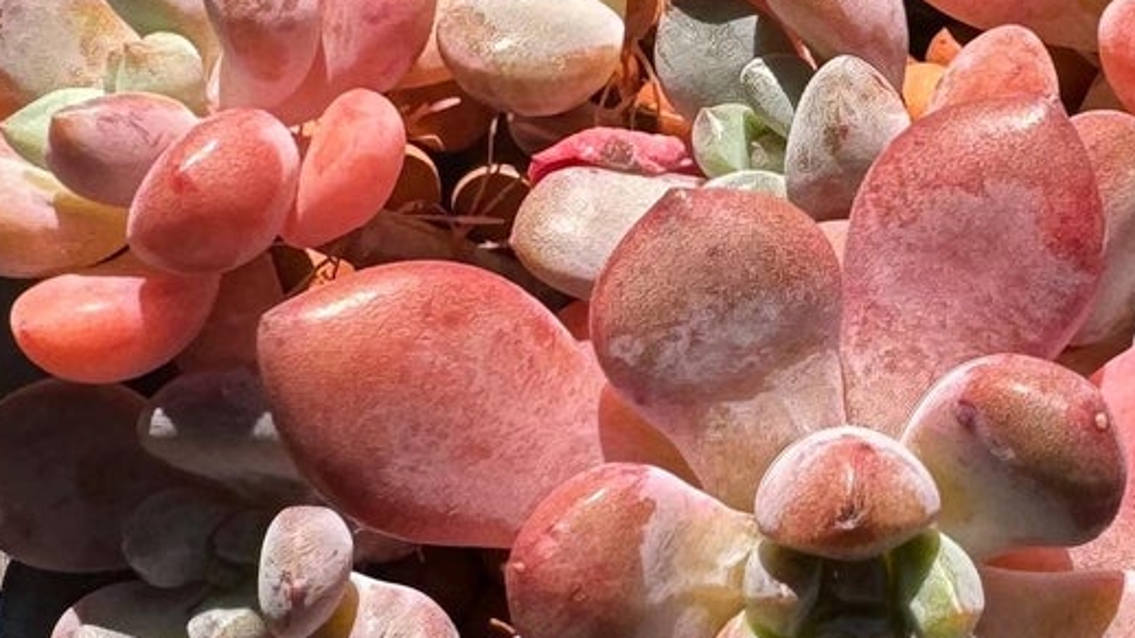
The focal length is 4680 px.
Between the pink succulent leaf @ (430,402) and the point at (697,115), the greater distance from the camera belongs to the point at (697,115).
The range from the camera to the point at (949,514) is 10.3 inches.
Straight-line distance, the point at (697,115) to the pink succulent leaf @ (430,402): 1.9 inches.
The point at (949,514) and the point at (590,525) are 0.8 inches apart.
